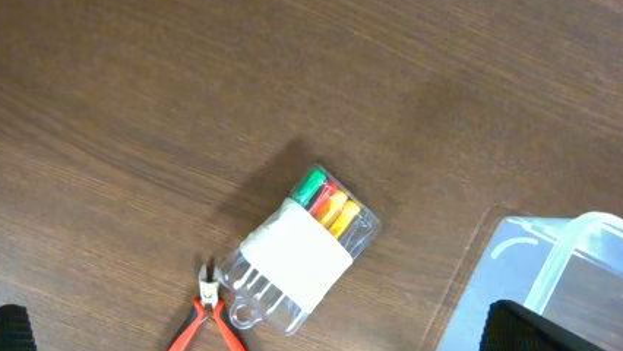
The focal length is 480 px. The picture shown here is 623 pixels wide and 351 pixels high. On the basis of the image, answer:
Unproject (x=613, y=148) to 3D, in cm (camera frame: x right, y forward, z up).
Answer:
(24.6, 41.4, 2.3)

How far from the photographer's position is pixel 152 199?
1.159 feet

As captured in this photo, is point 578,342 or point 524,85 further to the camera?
point 524,85

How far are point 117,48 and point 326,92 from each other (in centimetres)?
16.6

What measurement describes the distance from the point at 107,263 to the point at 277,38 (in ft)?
0.713

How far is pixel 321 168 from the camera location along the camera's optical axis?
0.351 m

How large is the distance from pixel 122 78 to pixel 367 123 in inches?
7.65

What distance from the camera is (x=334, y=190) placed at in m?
0.355

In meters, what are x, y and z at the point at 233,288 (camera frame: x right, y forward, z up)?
(-0.056, 0.336, -0.080)

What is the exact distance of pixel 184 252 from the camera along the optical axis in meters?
0.357

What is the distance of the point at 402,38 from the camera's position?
15.20 inches

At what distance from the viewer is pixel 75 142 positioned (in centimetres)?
34.4

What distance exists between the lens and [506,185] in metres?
0.398

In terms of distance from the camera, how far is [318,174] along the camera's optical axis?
0.350 m

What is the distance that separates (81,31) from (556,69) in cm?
38.2

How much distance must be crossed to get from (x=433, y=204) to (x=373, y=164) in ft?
0.188

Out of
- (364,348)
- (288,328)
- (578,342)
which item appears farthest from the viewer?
(364,348)

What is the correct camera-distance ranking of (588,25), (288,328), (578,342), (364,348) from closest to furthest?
(578,342), (288,328), (364,348), (588,25)

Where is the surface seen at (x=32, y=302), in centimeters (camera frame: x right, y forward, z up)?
(-21.0, 33.9, -9.6)

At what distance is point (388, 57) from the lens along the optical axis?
0.384 meters

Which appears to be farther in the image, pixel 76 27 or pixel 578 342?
pixel 76 27

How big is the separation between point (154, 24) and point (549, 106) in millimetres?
324

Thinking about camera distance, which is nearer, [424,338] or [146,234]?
[146,234]
